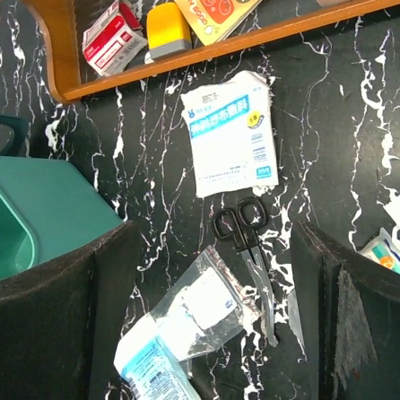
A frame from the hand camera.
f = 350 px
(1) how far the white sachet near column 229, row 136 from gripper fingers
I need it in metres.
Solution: 0.205
